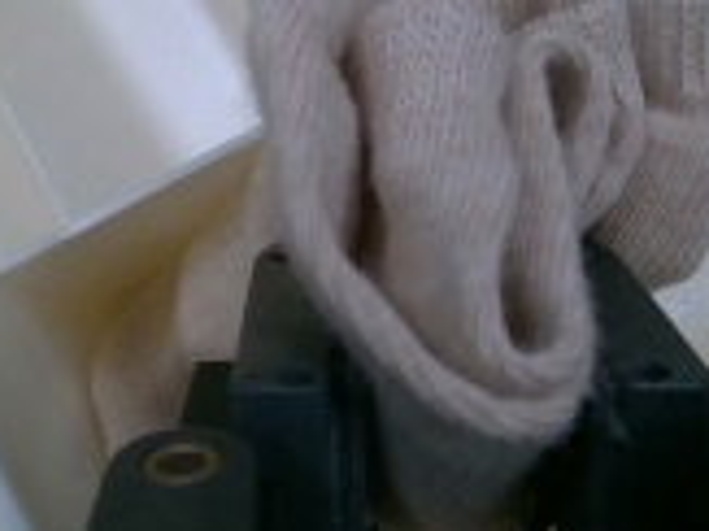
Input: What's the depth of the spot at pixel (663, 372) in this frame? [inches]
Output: 2.9
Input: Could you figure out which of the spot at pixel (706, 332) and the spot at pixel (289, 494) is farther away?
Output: spot at pixel (706, 332)
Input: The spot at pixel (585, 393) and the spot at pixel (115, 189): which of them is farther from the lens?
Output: spot at pixel (115, 189)
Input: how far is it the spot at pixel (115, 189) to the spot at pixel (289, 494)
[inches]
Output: 3.6
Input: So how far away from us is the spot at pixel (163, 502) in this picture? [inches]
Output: 2.5
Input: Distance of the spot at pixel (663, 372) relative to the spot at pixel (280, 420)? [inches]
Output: 1.2
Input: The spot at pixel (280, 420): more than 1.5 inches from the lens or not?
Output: Yes
